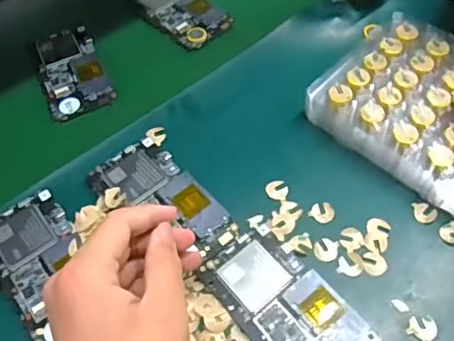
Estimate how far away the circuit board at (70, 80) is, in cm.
56.6
